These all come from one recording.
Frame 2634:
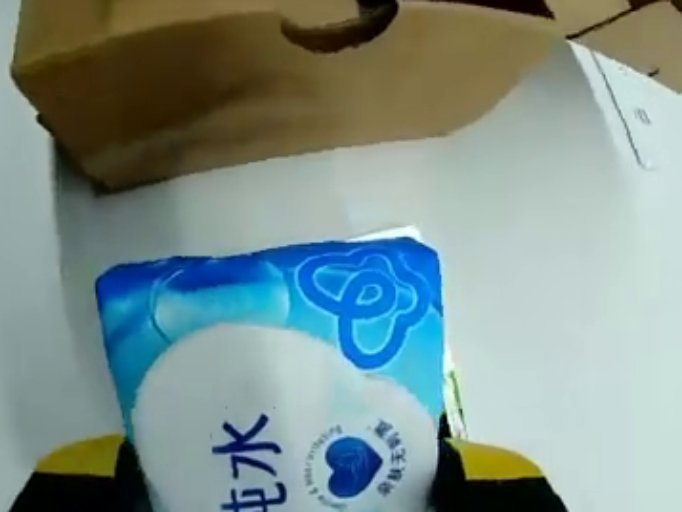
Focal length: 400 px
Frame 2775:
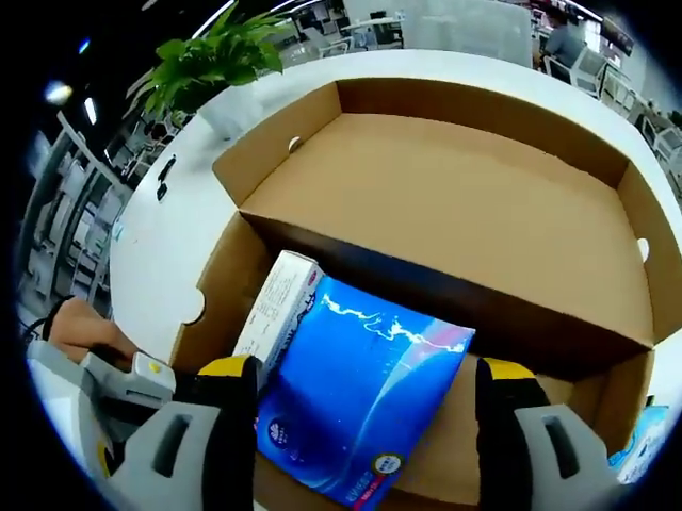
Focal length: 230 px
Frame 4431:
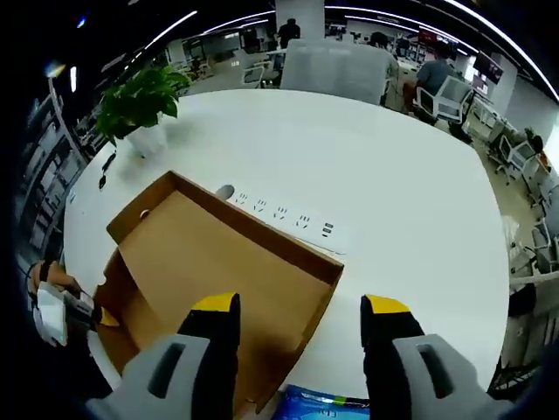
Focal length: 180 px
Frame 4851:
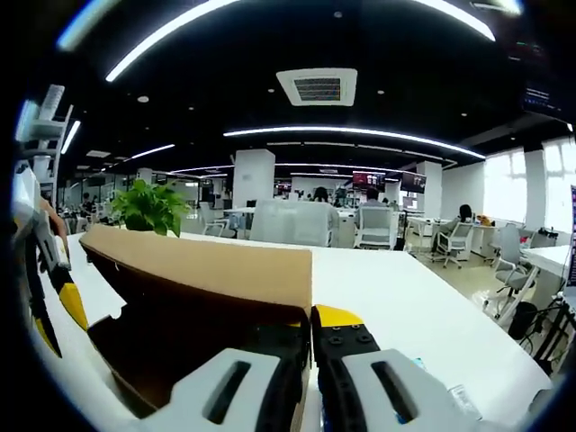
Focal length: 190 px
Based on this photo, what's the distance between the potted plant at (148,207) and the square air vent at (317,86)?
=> The distance of the potted plant at (148,207) from the square air vent at (317,86) is about 252.7 cm.
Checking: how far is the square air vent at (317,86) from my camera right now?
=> Measured from the camera, the square air vent at (317,86) is 213.9 cm away.
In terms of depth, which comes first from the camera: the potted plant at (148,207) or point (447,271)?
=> Between point (447,271) and the potted plant at (148,207), the nearer to the camera turns out to be the potted plant at (148,207).
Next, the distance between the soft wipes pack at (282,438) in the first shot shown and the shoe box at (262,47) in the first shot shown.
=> Taking depth into account, the soft wipes pack at (282,438) in the first shot shown and the shoe box at (262,47) in the first shot shown are 8.5 cm apart.
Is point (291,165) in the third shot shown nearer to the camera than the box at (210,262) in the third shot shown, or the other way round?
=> Between the box at (210,262) in the third shot shown and point (291,165) in the third shot shown, the one more in the foreground is the box at (210,262) in the third shot shown.
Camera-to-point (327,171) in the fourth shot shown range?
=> In camera coordinates, point (327,171) in the fourth shot shown has a depth of 467.9 cm.
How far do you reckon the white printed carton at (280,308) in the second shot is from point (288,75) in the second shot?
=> A string stretched from the white printed carton at (280,308) in the second shot to point (288,75) in the second shot would measure 89.7 cm.
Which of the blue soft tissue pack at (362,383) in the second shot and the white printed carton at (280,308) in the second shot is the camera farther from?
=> As for the blue soft tissue pack at (362,383) in the second shot and the white printed carton at (280,308) in the second shot, the farther away is the white printed carton.
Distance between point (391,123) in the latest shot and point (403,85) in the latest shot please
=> Straight-line distance, point (391,123) in the latest shot to point (403,85) in the latest shot: 129.2 cm.
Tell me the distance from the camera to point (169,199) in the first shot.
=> As far as I can tell, point (169,199) in the first shot is 15.3 cm from the camera.
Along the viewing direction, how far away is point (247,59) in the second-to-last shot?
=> From the lens, point (247,59) in the second-to-last shot is about 228.8 cm away.
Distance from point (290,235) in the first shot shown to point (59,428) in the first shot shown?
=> Taking depth into account, point (59,428) in the first shot shown and point (290,235) in the first shot shown are 13.1 cm apart.
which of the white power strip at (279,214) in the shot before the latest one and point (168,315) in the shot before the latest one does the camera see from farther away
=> Of the white power strip at (279,214) in the shot before the latest one and point (168,315) in the shot before the latest one, the more distant from the viewpoint is the white power strip at (279,214) in the shot before the latest one.
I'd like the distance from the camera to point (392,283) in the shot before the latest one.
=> The distance from the camera to point (392,283) in the shot before the latest one is 23.5 cm.
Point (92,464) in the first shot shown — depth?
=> Relative to the camera, point (92,464) in the first shot shown sits at a depth of 7.1 cm.
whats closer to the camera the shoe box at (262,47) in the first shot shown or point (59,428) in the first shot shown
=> From the camera's viewpoint, the closer of the shoe box at (262,47) in the first shot shown and point (59,428) in the first shot shown is the shoe box at (262,47) in the first shot shown.
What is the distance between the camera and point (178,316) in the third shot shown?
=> In camera coordinates, point (178,316) in the third shot shown has a depth of 15.0 cm.
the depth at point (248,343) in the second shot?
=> From where the picture was taken, point (248,343) in the second shot is about 12.4 cm away.
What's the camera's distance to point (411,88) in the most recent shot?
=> Seen from the camera, point (411,88) in the most recent shot lies at a depth of 186.9 cm.
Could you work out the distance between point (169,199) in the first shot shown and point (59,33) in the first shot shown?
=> Point (59,33) in the first shot shown lies at a distance from point (169,199) in the first shot shown of about 8.3 cm.
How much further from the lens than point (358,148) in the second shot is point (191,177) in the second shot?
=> The distance from the camera to point (191,177) in the second shot exceeds that to point (358,148) in the second shot by 28.2 cm.
